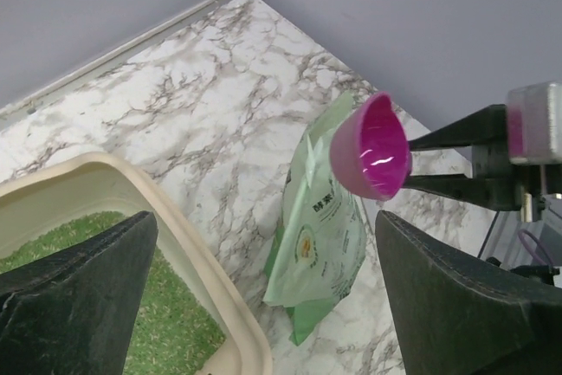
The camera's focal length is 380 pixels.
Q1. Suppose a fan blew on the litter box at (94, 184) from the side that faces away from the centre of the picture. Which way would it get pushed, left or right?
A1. right

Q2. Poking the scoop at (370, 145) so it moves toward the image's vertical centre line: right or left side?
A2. right

